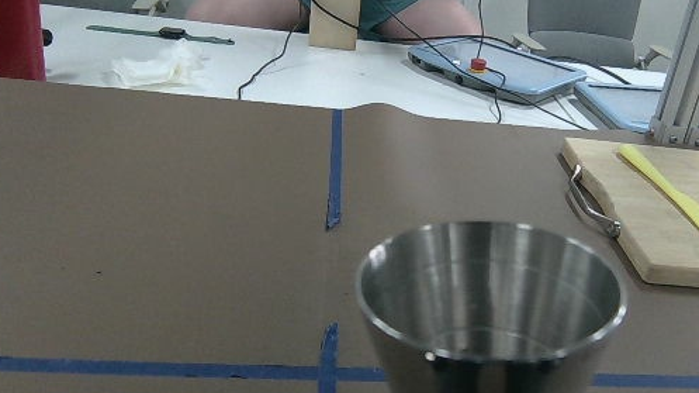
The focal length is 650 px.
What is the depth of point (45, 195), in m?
0.483
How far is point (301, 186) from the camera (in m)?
0.549
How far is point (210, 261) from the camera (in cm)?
43.8
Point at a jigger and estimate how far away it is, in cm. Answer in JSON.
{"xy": [492, 316], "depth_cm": 16.1}
